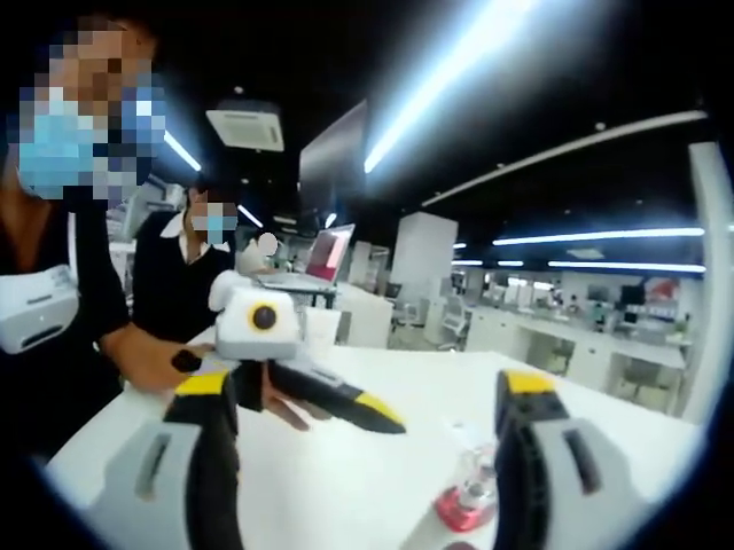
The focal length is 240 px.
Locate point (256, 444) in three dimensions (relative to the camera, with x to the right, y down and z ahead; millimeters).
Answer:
(-153, 240, 244)

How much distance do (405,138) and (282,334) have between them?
3.120 m

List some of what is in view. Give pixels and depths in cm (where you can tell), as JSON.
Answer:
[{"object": "laptop", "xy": [326, 256], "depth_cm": 100.3}, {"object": "person", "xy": [101, 258]}]

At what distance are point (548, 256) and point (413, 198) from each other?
373.1 cm

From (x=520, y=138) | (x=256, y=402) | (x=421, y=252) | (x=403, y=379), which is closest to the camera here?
(x=256, y=402)

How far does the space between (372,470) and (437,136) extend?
3.096 meters

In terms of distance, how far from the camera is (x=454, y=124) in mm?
2184

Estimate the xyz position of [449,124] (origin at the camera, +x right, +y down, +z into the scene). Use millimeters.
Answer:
(922, -1645, 2209)

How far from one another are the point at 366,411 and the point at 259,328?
0.369 feet

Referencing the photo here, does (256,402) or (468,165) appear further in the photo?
(468,165)

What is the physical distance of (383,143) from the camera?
102.37 inches

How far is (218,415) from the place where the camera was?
0.222 ft

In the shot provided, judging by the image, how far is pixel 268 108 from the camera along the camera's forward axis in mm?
2051

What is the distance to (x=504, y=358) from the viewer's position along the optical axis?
2.839ft

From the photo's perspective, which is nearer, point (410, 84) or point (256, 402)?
point (256, 402)

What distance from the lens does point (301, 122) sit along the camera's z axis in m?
2.485

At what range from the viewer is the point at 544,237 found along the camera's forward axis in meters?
4.270

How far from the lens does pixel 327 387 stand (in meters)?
0.187
